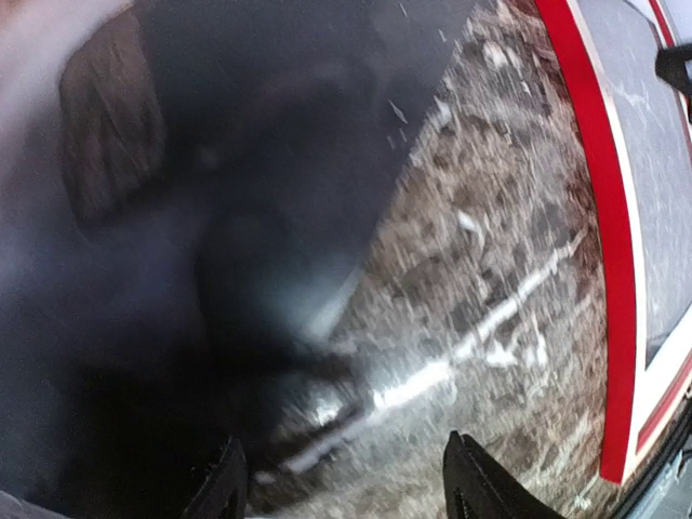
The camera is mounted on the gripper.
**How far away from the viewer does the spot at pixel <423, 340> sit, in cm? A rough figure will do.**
12 centimetres

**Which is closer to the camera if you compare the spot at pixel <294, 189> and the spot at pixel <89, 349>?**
The spot at pixel <89, 349>

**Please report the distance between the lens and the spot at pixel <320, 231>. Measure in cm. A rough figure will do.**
10 centimetres

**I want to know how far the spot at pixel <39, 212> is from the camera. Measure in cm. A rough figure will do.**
7 centimetres

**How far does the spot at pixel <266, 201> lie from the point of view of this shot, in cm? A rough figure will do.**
10 centimetres

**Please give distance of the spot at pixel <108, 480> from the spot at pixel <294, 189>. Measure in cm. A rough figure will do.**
10 centimetres

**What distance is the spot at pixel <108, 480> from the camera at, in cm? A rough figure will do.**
8 centimetres

